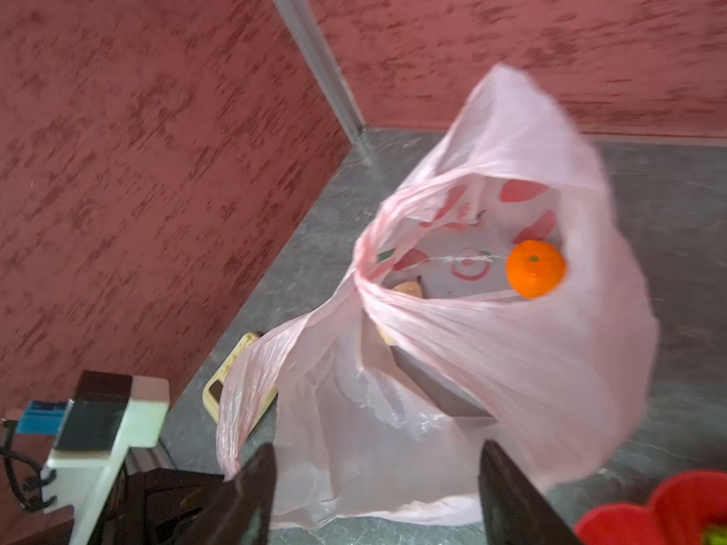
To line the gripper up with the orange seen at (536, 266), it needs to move 18.9 cm to the right.
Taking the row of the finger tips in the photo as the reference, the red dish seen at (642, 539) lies below it.
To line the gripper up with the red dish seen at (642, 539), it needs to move 20.9 cm to the right.
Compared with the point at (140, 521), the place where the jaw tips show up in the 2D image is higher.
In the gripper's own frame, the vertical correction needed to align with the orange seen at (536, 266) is 6.5 cm down.
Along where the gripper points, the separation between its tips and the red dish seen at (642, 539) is 7.4 cm.
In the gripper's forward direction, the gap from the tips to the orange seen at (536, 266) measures 27.1 cm.
